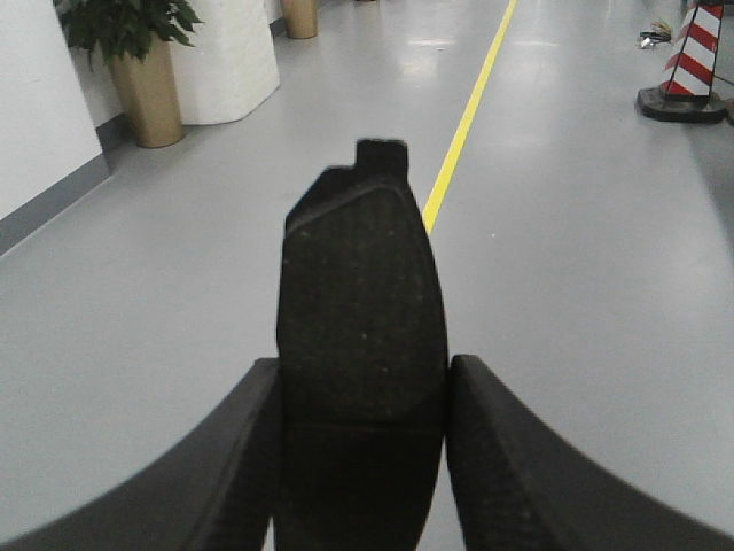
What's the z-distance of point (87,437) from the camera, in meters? 1.374 meters
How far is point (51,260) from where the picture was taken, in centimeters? 205.0 centimeters
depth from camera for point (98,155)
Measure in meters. 2.486 meters
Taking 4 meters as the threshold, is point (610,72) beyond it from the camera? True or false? false
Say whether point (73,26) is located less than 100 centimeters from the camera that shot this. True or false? false
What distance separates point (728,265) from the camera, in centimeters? 178.0 centimeters
